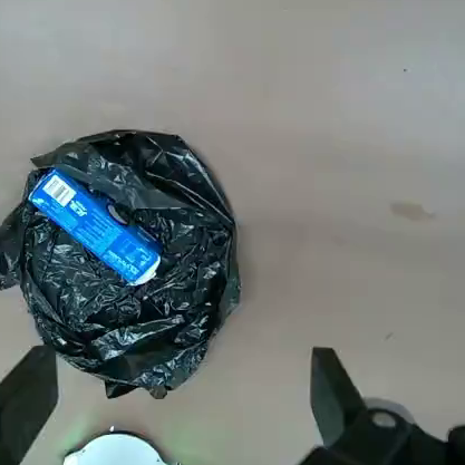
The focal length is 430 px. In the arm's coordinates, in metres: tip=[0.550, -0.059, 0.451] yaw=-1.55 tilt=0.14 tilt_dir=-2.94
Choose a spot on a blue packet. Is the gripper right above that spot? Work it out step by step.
Blue packet: at (126, 249)
Where the gripper would land: (199, 167)
Error right in the image ≈ -0.097 m
Error up in the image ≈ -0.101 m
Image right, in the arm's axes = (cos(yaw), sin(yaw)) = (cos(-1.55), sin(-1.55)) = (0.021, -1.000)
Image up, in the arm's axes = (-sin(yaw), cos(yaw)) = (1.000, 0.021)
Move = error right · image right + error up · image up = -0.097 · (0.021, -1.000) + (-0.101) · (1.000, 0.021) = (-0.103, 0.095) m
New position = tip + move = (0.550, -0.059) + (-0.103, 0.095) = (0.447, 0.036) m
Length of the move = √((-0.103)² + 0.095²) = 0.140 m
Lined up (within 0.02 m)? 0.140 ≥ 0.02, so no
